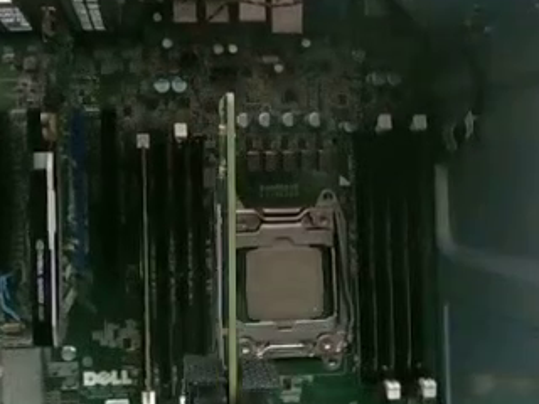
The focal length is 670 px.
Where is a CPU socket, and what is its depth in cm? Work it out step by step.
Pixel: (295, 303)
Edge pixels: (292, 210), (295, 358)
Apparent span = √((295 − 292)² + (358 − 210)²) = 148 px
Physical span ≈ 8.3 cm
Distance = focal length × physical span / apparent span = 670 × 8.3 / 148 = 37.6 cm
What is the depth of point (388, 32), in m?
0.393
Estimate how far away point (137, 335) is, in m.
0.374
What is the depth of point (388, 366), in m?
0.379
